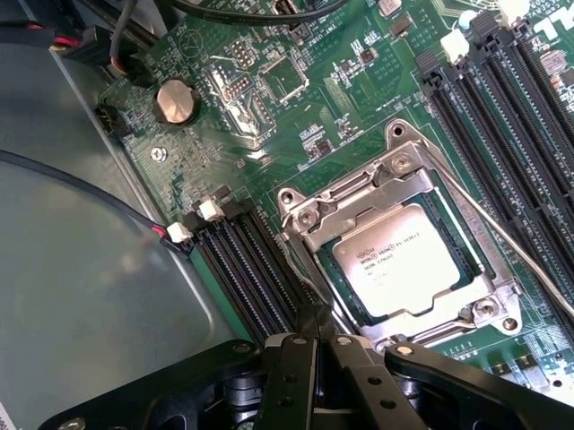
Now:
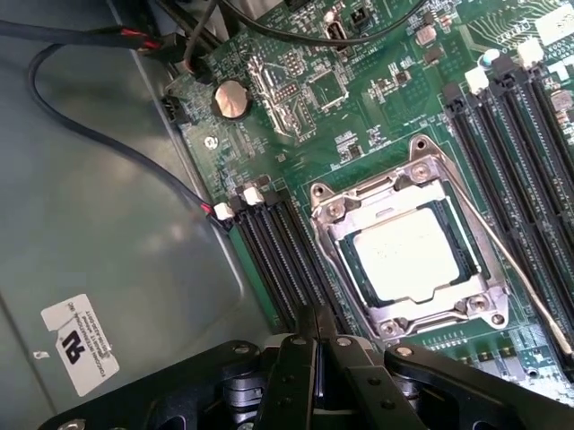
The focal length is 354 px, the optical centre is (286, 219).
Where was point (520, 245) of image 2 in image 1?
[525, 234]
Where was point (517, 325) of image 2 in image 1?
[532, 328]
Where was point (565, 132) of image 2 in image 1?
[562, 98]
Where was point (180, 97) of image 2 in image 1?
[118, 105]
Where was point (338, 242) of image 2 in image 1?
[316, 254]
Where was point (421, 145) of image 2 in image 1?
[398, 131]
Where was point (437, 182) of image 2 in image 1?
[422, 172]
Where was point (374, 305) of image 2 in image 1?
[366, 324]
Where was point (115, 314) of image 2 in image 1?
[31, 383]
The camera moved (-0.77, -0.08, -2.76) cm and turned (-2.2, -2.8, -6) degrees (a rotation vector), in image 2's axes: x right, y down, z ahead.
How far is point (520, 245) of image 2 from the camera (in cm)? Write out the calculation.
Same point in image 1: (525, 234)
Lens distortion: small
Corrected for the turn = (525, 234) rotated by (2.2, 2.8, 6) degrees = (548, 247)
Disparity in x = 548 − 520 = 28 px
Pixels from centre = 548 − 286 = 262 px
Depth = (focal length × move right − pixels from centre × move ahead) / disparity = (354 × (-0.77) − 262 × (-2.76)) / 28 = (-272.58 − (-723.12)) / 28 = 450.54 / 28 = 16.1 cm
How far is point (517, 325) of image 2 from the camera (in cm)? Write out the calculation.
Same point in image 1: (532, 328)
Lens distortion: small
Corrected for the turn = (532, 328) rotated by (2.2, 2.8, 6) degrees = (543, 343)
Disparity in x = 543 − 517 = 26 px
Pixels from centre = 543 − 286 = 257 px
Depth = (focal length × move right − pixels from centre × move ahead) / disparity = (354 × (-0.77) − 257 × (-2.76)) / 26 = (-272.58 − (-709.32)) / 26 = 436.74 / 26 = 16.8 cm
